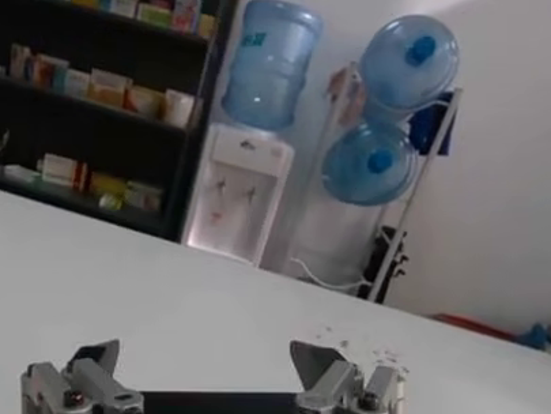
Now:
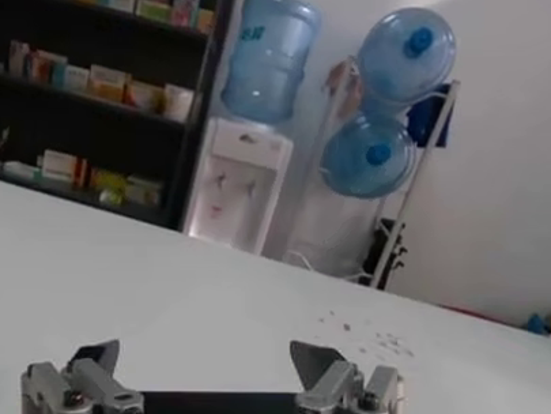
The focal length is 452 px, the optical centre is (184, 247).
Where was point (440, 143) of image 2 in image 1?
[442, 151]
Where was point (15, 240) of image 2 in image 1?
[7, 251]
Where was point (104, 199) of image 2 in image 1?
[103, 204]
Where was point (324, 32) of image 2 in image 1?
[325, 38]
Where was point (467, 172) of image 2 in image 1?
[469, 180]
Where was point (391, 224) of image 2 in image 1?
[392, 231]
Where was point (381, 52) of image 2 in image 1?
[384, 59]
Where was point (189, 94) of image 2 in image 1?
[190, 100]
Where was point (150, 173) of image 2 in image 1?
[150, 178]
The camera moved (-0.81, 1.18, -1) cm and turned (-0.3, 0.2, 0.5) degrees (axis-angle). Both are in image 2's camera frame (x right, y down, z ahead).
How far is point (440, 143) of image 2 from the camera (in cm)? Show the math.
Match in image 1: (442, 151)
Lens distortion: small
Without the rotation = (442, 151) rotated by (0.3, -0.2, -0.5) degrees = (439, 146)
Parallax in y = 146 - 143 = 3 px, too small to triangulate
Estimated depth ≈ 142.9 cm
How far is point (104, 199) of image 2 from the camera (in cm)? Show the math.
Match in image 1: (103, 204)
Lens distortion: small
Without the rotation = (103, 204) rotated by (0.3, -0.2, -0.5) degrees = (101, 202)
Parallax in x = 101 - 104 = -3 px, too small to triangulate
Estimated depth ≈ 174.1 cm
